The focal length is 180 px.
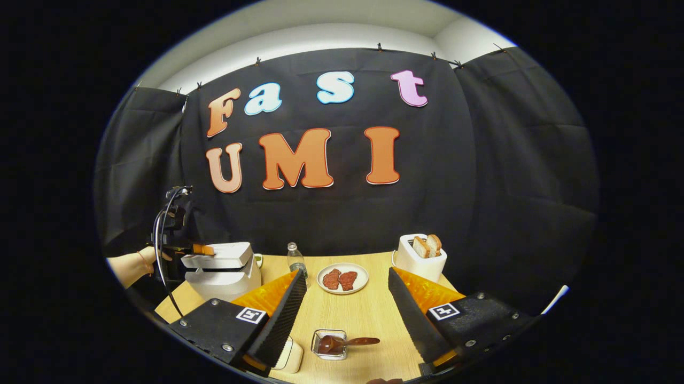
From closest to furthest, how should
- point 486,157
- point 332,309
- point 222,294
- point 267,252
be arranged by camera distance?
point 222,294 < point 332,309 < point 486,157 < point 267,252

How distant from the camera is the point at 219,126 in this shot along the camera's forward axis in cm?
73.3

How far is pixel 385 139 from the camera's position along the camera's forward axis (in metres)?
0.733

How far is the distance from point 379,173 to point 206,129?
3.595 ft

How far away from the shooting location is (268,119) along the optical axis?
723mm

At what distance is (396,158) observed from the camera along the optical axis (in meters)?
0.751

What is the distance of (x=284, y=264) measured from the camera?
70.2cm

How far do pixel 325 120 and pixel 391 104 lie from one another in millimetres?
333

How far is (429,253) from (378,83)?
877 millimetres

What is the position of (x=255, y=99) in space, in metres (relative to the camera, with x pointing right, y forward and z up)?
(-0.479, 0.701, 0.597)

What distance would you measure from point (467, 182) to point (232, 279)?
111.1 cm

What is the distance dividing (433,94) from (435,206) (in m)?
0.692

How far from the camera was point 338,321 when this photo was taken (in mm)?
361

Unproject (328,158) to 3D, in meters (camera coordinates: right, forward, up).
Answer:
(-0.068, 0.758, 0.194)

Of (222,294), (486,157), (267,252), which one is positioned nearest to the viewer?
(222,294)

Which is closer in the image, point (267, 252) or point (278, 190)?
point (278, 190)

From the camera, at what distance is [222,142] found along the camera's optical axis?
2.467 feet

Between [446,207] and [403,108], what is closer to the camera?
[403,108]

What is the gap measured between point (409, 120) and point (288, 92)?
2.054 feet

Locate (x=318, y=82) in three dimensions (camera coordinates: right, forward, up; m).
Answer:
(-0.124, 0.677, 0.645)

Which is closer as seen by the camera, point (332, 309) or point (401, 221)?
point (332, 309)

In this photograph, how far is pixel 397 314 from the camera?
36.2 centimetres

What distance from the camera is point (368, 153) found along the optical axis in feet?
2.460
